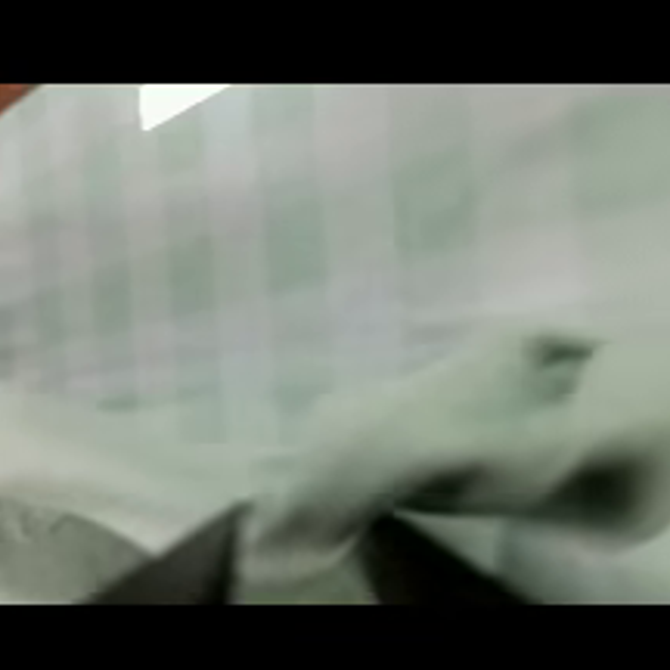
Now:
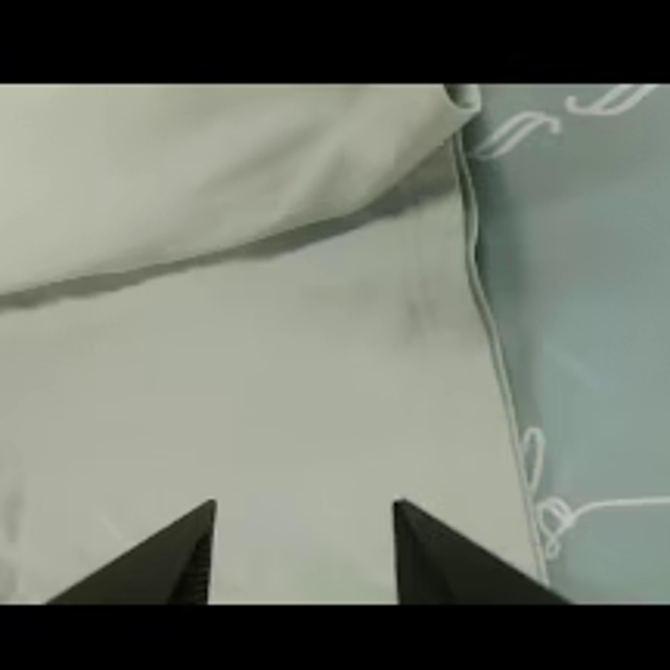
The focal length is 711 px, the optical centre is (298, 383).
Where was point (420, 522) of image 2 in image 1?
on the gripper
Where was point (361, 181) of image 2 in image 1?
out of view
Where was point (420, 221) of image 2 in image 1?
out of view
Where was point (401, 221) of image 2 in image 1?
out of view
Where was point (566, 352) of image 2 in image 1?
out of view
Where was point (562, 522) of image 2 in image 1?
out of view
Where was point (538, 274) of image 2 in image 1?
out of view
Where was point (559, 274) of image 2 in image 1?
out of view
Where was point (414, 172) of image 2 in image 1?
out of view
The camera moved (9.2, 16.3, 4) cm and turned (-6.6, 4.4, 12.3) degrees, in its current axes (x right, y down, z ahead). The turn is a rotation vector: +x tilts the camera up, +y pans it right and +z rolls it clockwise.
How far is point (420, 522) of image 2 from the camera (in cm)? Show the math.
Match in image 1: it moves with the camera, so can't triangulate
Estimated depth ≈ 17.6 cm
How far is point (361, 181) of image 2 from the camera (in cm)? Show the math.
Match in image 1: out of view, so can't triangulate
Estimated depth ≈ 24.4 cm
